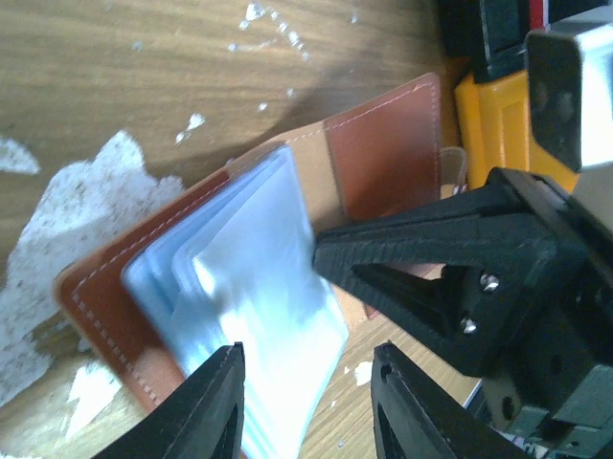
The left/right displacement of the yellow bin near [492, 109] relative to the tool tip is 11 cm right.
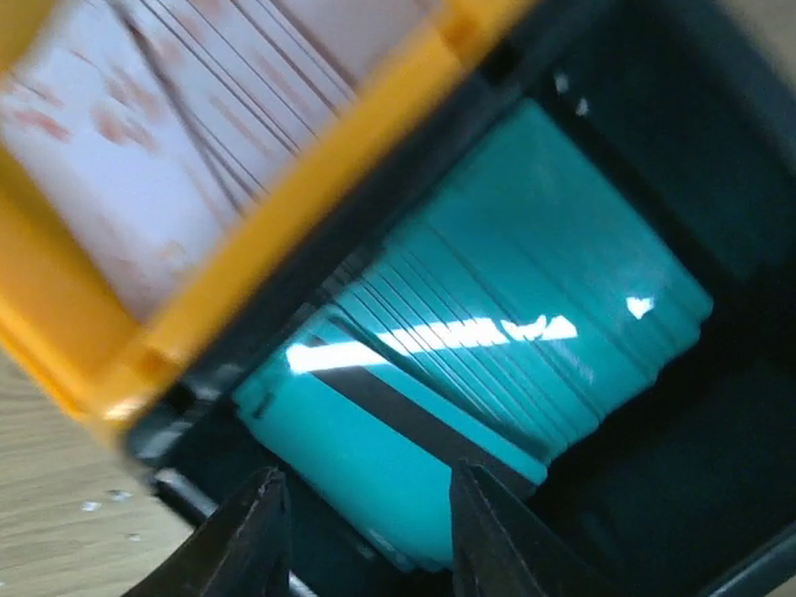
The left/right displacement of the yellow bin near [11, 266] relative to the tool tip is 10 cm left.
